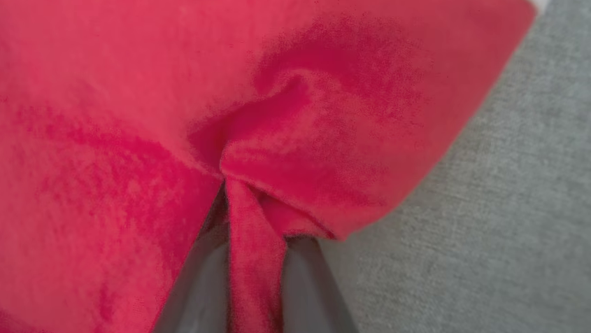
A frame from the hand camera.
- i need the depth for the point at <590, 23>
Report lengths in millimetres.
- It's 81 mm away.
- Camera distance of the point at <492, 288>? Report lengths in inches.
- Roughly 3.4 in from the viewpoint.
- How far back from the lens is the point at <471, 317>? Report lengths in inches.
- Approximately 3.5 in.
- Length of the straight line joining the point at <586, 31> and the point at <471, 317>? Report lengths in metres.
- 0.074 m or so.
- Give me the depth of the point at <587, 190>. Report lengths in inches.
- That's 3.2 in.
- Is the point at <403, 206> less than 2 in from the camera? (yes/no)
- no
